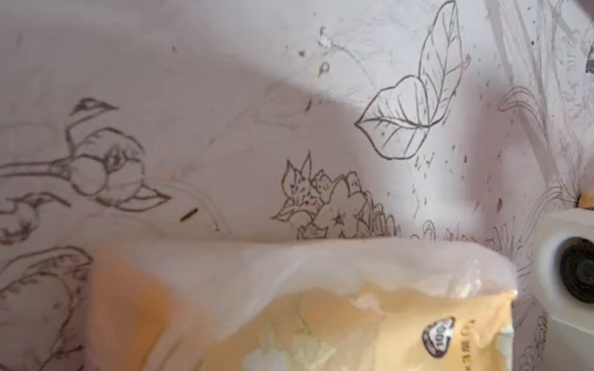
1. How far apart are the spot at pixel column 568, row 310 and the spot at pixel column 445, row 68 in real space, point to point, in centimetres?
Roughly 8.3 centimetres in a straight line.
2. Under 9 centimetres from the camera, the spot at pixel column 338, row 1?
No
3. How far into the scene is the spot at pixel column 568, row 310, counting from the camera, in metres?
Roughly 0.144 metres from the viewpoint.
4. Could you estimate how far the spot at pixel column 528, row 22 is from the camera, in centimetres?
22.2 centimetres, roughly.
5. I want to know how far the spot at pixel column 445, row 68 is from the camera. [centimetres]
17.7 centimetres.
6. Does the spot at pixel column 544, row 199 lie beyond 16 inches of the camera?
No
